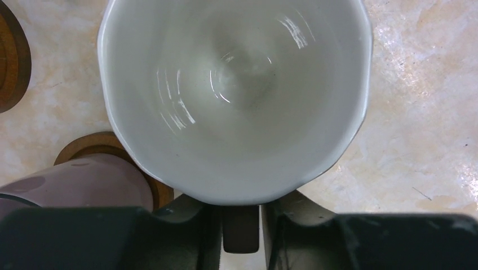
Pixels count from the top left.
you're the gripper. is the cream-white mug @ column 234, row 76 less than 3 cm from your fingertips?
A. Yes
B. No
B.
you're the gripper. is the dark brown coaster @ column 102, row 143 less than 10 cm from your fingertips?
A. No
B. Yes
A.
